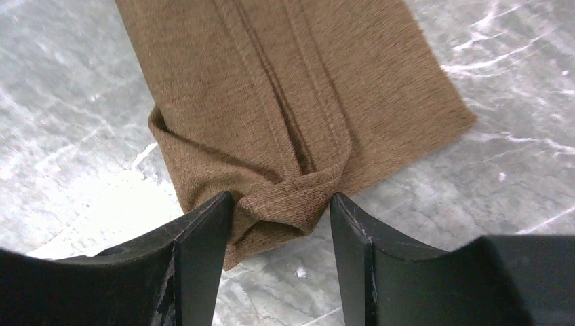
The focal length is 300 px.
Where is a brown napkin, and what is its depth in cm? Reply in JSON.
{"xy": [306, 98], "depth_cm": 17.1}
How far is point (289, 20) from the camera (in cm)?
17.5
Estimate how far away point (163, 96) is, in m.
0.163
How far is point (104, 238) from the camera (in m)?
0.175
